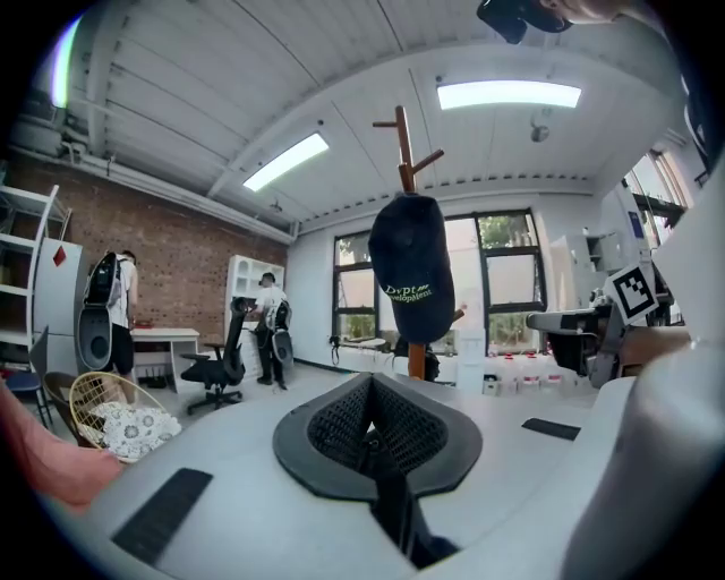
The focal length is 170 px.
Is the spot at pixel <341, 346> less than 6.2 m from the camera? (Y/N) Y.
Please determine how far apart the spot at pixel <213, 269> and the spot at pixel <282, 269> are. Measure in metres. 1.22 m.
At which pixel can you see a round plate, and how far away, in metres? Not visible.
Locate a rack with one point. <408, 175>
